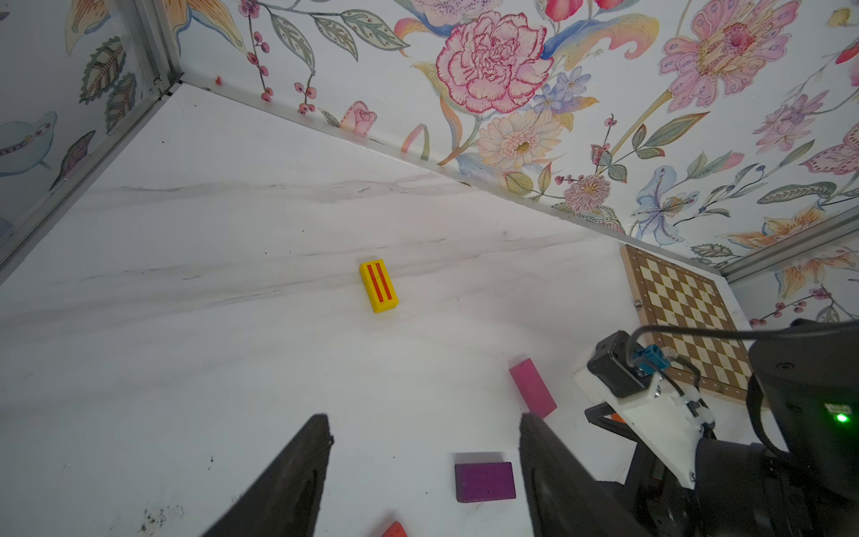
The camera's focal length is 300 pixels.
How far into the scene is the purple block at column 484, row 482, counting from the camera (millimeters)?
290mm.
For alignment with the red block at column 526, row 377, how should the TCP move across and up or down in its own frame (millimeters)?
121mm right; 192mm down.
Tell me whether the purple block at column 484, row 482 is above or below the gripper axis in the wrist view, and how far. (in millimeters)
221mm down.
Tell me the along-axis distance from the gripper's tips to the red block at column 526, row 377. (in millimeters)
202mm.
